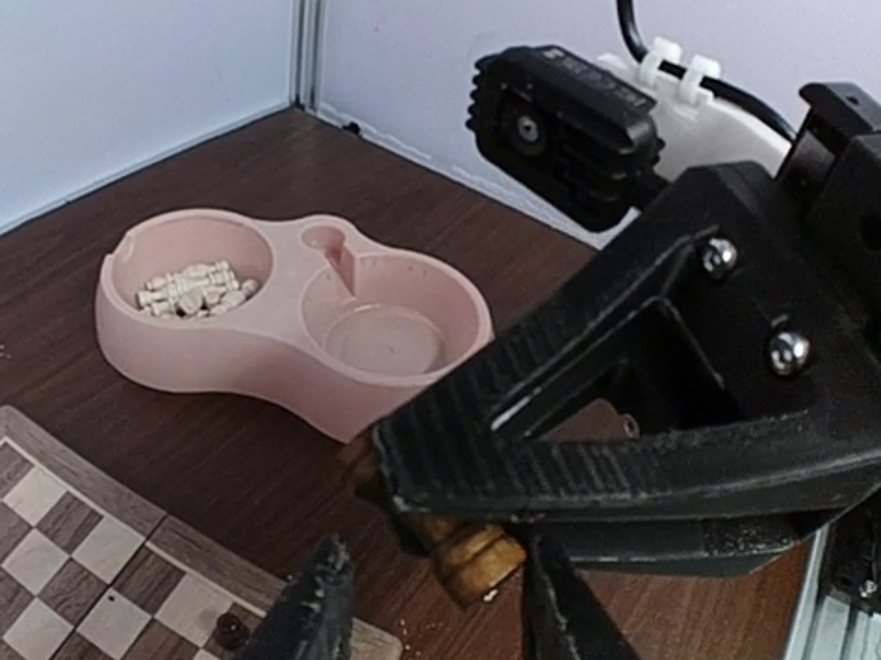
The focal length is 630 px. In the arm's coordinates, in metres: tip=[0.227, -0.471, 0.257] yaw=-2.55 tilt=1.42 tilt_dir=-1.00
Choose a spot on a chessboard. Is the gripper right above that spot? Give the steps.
Chessboard: pixel (21, 560)
Where the gripper would land: (439, 564)
Offset right in the image ≈ -0.191 m
Offset up in the image ≈ 0.067 m
Image right, in the arm's axes = (cos(yaw), sin(yaw)) = (cos(-2.55), sin(-2.55)) = (-0.830, -0.558)
Image up, in the arm's axes = (-sin(yaw), cos(yaw)) = (0.558, -0.830)
Move = offset right × image right + offset up × image up = -0.191 × (-0.830, -0.558) + 0.067 × (0.558, -0.830) = (0.196, 0.051) m
New position = tip + move = (0.227, -0.471) + (0.196, 0.051) = (0.423, -0.420) m
Distance to move = √(0.196² + 0.051²) = 0.203 m
Lined up (within 0.02 m)? 0.203 ≥ 0.02, so no
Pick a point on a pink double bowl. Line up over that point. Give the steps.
Pink double bowl: pixel (355, 323)
Where the gripper would land: (439, 564)
Offset right in the image ≈ -0.032 m
Offset up in the image ≈ 0.305 m
Image right, in the arm's axes = (cos(yaw), sin(yaw)) = (cos(-2.55), sin(-2.55)) = (-0.830, -0.558)
Image up, in the arm's axes = (-sin(yaw), cos(yaw)) = (0.558, -0.830)
Move = offset right × image right + offset up × image up = -0.032 × (-0.830, -0.558) + 0.305 × (0.558, -0.830) = (0.197, -0.235) m
New position = tip + move = (0.227, -0.471) + (0.197, -0.235) = (0.424, -0.706) m
Distance to move = √(0.197² + (-0.235)²) = 0.307 m
Already lined up (within 0.02 m)? 0.307 ≥ 0.02, so no
